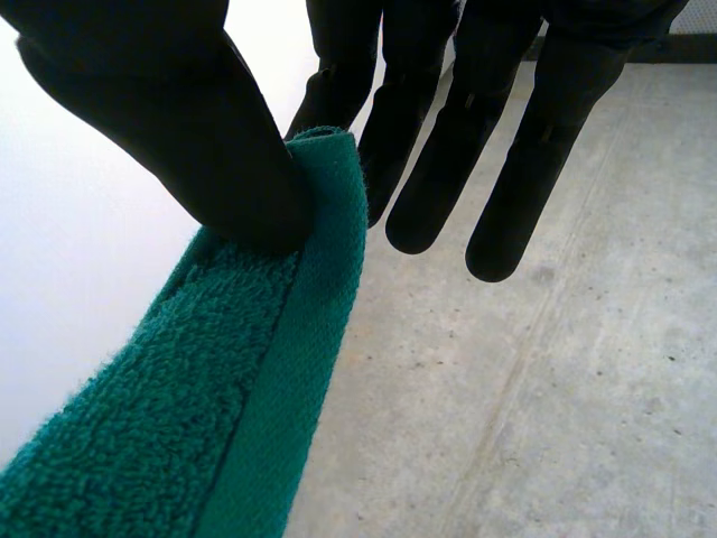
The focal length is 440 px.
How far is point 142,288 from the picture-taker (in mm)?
682

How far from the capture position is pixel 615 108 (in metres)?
1.118

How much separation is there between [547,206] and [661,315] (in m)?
0.330

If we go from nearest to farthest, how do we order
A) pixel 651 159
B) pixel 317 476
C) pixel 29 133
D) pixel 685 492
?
pixel 29 133 → pixel 685 492 → pixel 317 476 → pixel 651 159

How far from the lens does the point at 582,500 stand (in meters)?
0.647

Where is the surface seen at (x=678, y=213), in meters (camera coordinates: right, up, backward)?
(0.660, 0.106, -0.891)

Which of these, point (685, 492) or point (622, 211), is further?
point (622, 211)

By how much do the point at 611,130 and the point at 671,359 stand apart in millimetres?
610

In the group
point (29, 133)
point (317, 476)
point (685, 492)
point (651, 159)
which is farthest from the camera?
point (651, 159)

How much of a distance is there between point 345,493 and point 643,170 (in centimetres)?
92.2

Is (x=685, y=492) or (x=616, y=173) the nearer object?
(x=685, y=492)

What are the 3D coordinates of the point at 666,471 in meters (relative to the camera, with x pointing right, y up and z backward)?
(0.454, -0.300, -0.637)

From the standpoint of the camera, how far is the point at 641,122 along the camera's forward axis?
3.493 feet

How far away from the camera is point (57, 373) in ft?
1.983

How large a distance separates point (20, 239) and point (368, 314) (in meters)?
0.630

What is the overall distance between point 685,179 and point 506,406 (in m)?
0.639

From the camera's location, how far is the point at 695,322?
2.470 ft

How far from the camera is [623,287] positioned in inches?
32.65

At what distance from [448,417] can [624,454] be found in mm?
270

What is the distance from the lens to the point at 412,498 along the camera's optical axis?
0.717 metres

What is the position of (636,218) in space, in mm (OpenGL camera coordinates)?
(588, 99, -912)

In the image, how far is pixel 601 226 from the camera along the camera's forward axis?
92.5 centimetres

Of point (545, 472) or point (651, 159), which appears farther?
point (651, 159)
